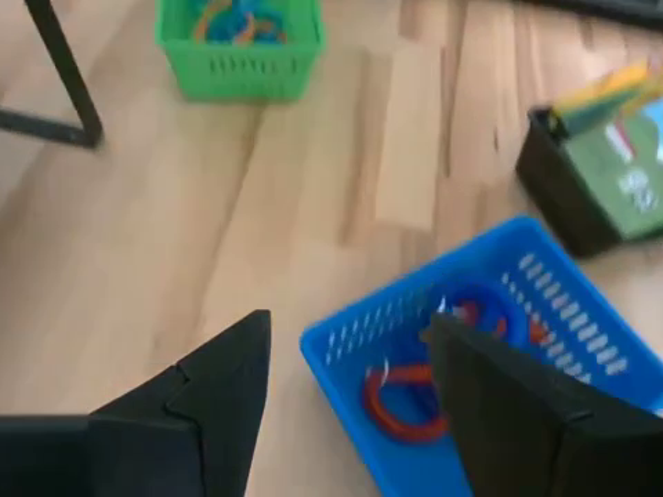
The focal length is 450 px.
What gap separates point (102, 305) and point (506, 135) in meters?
0.324

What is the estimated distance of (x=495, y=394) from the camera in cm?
7.6

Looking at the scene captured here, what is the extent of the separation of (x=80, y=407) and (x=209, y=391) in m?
0.203

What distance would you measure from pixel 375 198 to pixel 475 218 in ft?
0.243

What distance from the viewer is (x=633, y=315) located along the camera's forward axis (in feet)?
0.998

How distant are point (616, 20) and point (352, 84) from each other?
1.038 feet

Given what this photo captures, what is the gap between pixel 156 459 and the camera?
0.046 metres

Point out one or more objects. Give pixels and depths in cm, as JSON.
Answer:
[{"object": "yellow-green crayon box", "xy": [652, 115], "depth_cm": 27.9}]

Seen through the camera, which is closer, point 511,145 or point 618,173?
point 618,173

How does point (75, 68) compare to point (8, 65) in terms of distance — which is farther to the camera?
point (8, 65)

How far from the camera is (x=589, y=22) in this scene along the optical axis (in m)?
0.475

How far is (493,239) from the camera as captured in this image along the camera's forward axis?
0.246 m

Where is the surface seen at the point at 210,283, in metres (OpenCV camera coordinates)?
(-0.073, 0.021, 0.268)

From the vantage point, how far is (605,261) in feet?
1.057

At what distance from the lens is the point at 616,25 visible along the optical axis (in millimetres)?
481

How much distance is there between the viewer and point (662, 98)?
280mm

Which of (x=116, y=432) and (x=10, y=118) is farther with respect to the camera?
(x=10, y=118)

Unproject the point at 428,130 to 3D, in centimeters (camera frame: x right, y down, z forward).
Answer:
(7.7, -9.4, 36.0)
